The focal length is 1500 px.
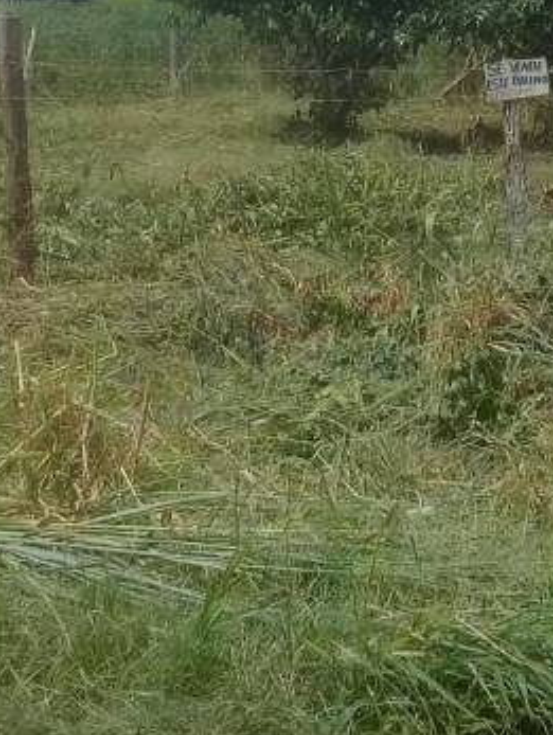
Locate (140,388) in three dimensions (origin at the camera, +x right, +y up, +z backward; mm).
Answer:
(-553, -80, -6222)

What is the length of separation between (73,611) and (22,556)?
35cm

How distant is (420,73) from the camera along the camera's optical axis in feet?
55.2

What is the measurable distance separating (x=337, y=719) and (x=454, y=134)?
40.5 ft

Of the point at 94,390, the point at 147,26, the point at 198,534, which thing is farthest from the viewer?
the point at 147,26

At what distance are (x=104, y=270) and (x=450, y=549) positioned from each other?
4.27 meters

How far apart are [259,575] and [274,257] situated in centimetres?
402

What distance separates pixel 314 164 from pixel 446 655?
22.5 ft

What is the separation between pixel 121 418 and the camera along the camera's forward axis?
5.61 m

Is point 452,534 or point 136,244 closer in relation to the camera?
point 452,534

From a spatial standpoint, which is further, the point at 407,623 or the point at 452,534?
the point at 452,534

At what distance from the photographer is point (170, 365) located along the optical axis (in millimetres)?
6810

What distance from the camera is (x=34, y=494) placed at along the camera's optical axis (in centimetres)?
488

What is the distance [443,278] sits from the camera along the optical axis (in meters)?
7.29

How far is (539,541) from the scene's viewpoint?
4.59 metres

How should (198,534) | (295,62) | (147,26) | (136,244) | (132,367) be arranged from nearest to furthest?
(198,534), (132,367), (136,244), (295,62), (147,26)

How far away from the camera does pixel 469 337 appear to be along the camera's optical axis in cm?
616

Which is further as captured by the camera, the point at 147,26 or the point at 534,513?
the point at 147,26

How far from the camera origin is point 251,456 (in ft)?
18.7

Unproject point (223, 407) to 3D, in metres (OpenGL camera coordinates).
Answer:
(-0.21, -0.16, -6.17)

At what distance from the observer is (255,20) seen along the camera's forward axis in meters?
15.8

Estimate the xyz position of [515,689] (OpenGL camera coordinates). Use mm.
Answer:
(584, -774, -3742)

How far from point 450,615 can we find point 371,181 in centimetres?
619
